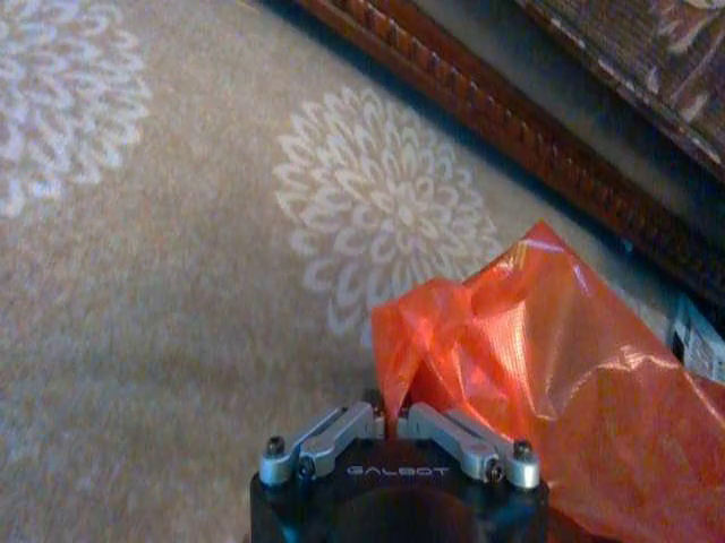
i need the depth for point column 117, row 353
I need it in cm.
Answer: The camera is 35.6 cm from point column 117, row 353.
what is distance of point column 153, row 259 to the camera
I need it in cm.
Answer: Point column 153, row 259 sits about 40.4 cm away.
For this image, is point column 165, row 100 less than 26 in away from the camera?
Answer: yes
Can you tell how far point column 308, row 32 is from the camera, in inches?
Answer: Roughly 26.4 in.
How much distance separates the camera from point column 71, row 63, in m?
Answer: The camera is 0.446 m from point column 71, row 63.
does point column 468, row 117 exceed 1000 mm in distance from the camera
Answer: no
